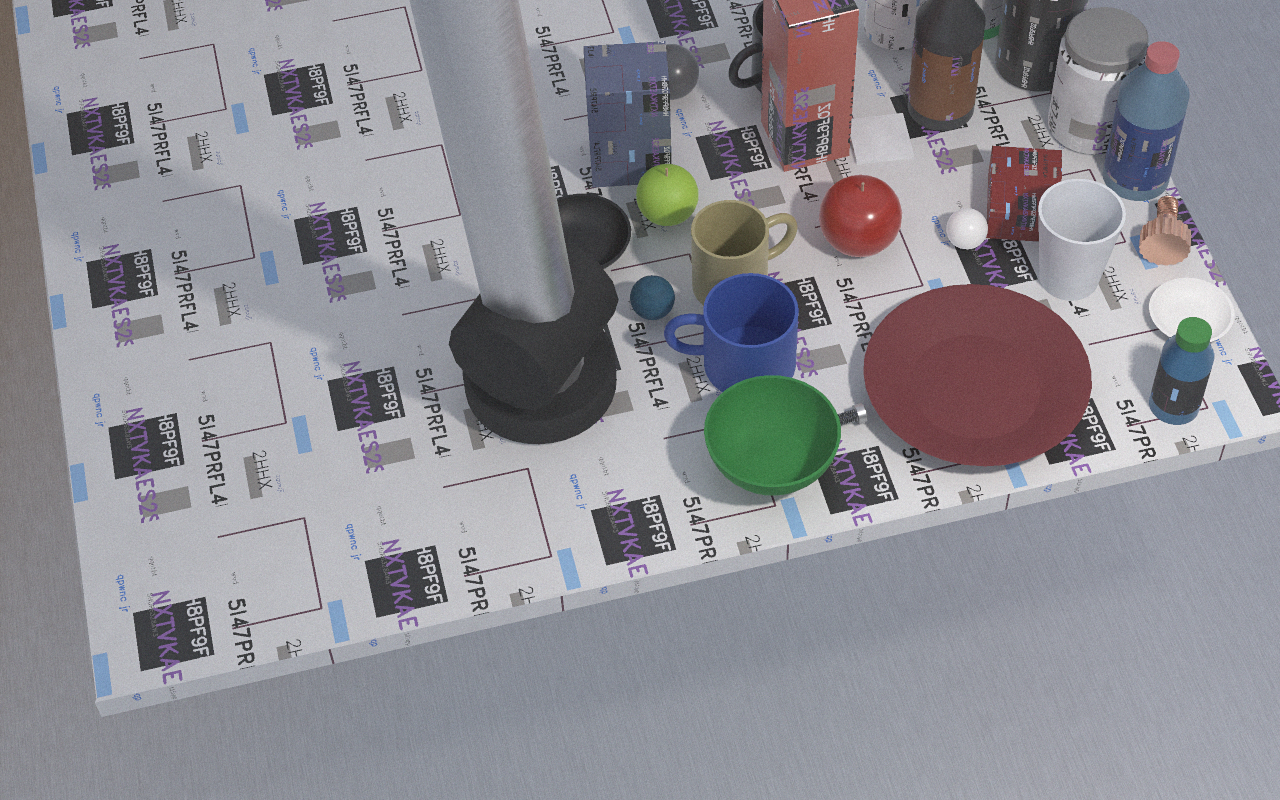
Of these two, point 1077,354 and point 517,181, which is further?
point 1077,354

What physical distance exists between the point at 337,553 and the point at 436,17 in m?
0.538

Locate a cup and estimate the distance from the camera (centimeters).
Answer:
(1077, 236), 215.4 centimeters

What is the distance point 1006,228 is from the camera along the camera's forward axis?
2.178 m

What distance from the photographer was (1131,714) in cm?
257.9

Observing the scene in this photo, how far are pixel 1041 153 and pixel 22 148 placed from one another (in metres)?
1.581

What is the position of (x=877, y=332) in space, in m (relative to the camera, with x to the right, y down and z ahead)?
(0.222, -0.063, 2.099)

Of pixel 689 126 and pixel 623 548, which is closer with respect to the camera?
pixel 623 548

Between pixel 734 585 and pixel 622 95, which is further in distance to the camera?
pixel 734 585

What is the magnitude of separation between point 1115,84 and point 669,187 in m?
0.441

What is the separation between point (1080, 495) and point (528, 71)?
4.021ft

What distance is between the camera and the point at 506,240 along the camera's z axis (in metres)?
1.883

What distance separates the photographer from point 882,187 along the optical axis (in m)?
2.145

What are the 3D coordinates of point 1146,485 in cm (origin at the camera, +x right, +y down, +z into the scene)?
(62.3, 10.5, 276.3)

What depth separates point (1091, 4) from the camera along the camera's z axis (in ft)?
10.681

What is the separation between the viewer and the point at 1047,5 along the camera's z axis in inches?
86.69

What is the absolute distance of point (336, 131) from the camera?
7.557 feet

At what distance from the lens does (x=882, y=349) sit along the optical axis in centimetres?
209.4
